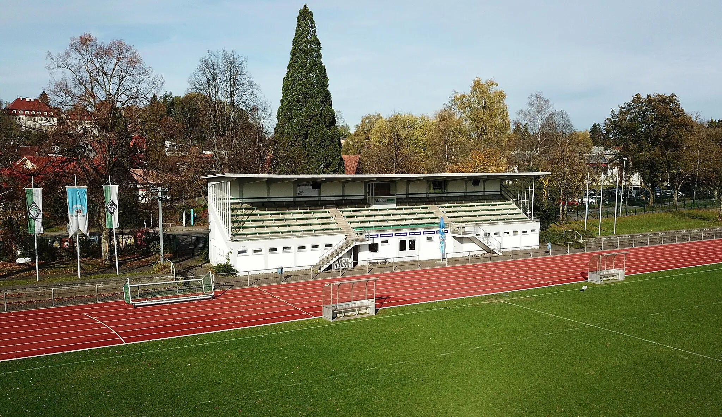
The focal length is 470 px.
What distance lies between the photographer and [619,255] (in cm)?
3516

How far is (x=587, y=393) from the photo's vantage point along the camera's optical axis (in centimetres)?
1306

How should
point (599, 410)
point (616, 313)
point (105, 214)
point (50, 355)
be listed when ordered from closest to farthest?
point (599, 410) < point (50, 355) < point (616, 313) < point (105, 214)

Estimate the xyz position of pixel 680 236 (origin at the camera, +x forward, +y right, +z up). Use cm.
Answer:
(4475, 3025, -262)

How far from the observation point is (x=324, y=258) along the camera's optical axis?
1236 inches

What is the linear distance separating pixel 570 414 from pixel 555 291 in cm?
1462

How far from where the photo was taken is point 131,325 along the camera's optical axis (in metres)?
19.9

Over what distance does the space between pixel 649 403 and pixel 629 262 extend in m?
24.4

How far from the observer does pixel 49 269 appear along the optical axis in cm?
3162

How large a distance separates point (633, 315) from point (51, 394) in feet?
71.6

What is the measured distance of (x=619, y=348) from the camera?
16625mm

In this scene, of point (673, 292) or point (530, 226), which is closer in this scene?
point (673, 292)

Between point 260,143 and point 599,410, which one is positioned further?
point 260,143

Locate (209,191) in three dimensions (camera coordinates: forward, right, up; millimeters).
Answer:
(35875, -11465, 1271)

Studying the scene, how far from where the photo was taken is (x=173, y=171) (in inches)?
1905

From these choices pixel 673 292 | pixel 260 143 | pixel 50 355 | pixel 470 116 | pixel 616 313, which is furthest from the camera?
pixel 470 116

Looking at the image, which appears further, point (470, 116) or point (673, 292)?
point (470, 116)

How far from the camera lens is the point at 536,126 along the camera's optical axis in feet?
225

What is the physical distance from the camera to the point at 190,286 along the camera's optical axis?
24766 mm

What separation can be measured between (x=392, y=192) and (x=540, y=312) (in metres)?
18.9

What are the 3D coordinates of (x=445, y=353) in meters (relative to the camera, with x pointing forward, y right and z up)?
(16.12, 2.89, -4.94)

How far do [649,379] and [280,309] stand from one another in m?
14.8

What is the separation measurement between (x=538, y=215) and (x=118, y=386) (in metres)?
40.9
